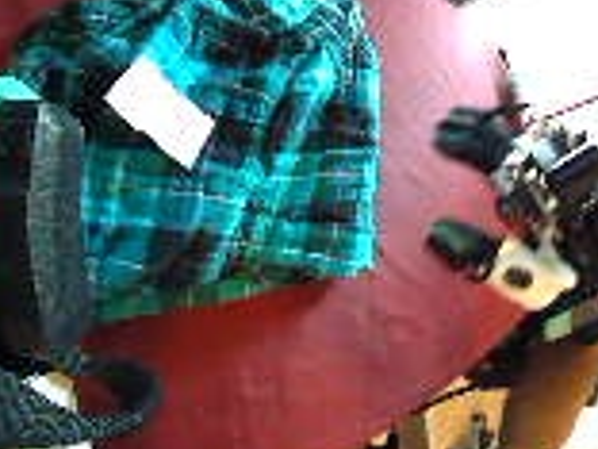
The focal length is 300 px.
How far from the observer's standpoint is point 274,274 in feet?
0.749

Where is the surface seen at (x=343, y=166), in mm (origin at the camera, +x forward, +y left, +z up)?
(246, -37, 48)

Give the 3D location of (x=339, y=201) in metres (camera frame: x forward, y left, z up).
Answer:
(0.242, -0.033, 0.018)

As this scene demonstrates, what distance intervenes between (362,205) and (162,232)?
0.160m

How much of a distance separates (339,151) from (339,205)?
0.047 meters

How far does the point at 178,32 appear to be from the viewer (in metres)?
0.164

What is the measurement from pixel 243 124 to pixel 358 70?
13.8cm

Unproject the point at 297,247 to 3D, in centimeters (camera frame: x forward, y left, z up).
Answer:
(22.3, 0.2, -1.7)

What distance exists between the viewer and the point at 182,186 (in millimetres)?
169

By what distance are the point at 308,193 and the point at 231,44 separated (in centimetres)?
13.0

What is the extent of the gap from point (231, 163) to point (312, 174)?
0.246 ft

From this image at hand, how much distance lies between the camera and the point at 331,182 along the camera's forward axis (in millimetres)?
242

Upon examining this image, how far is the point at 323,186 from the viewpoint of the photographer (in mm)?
241

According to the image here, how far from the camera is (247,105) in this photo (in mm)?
195

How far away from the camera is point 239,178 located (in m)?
0.192

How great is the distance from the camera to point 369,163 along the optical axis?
258 mm

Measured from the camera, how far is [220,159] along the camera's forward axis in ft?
0.601
